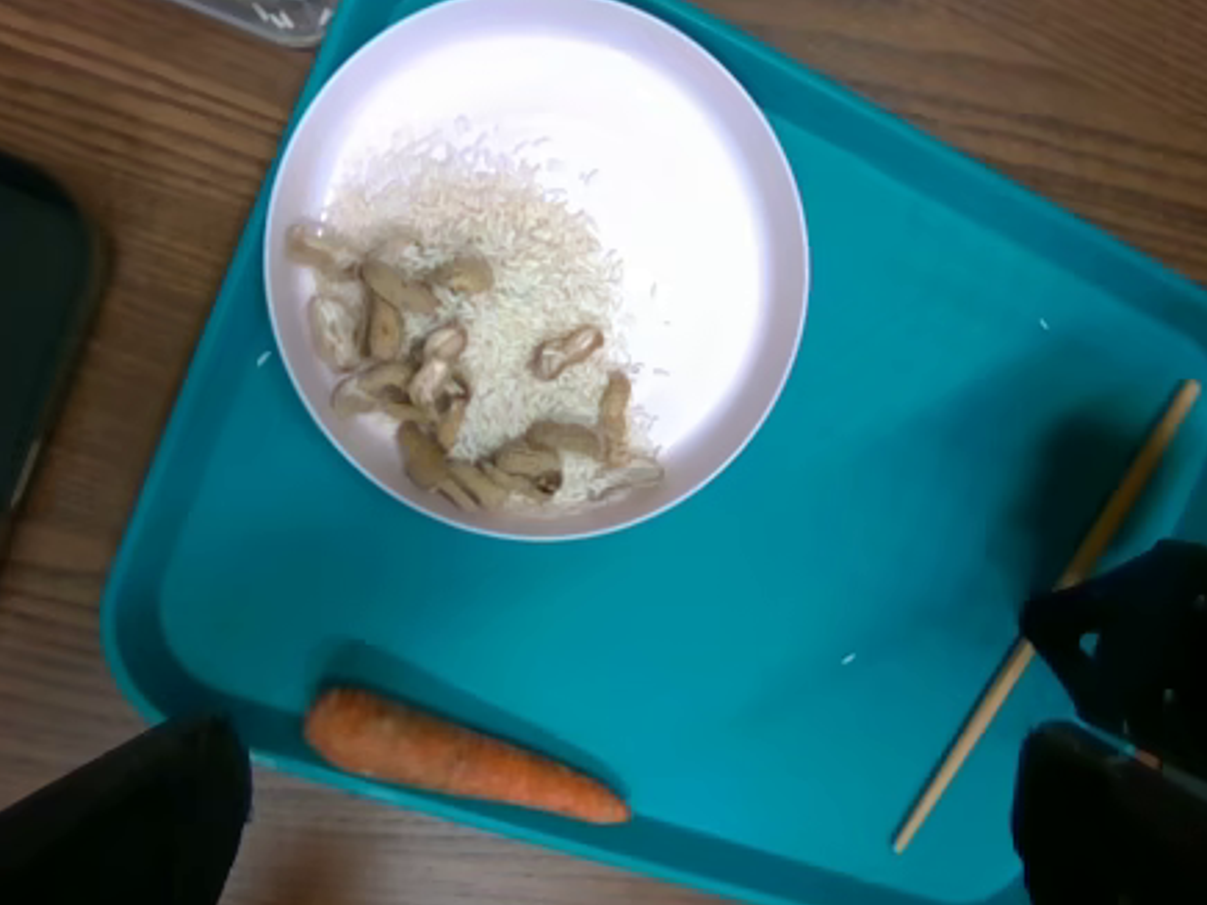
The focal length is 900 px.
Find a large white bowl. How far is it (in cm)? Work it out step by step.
Position in the image: (541, 62)
Opposite edges: (267, 264), (806, 264)
Apparent size = 806 − 267 = 539 px
True size ≈ 18.5 cm
Depth = focal length × true size ÷ apparent size = 900 × 18.5 ÷ 539 = 30.9 cm
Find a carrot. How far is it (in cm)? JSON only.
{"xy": [375, 737], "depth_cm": 30.8}
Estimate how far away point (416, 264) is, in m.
0.30
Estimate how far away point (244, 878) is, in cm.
33.1
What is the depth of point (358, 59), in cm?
28.5
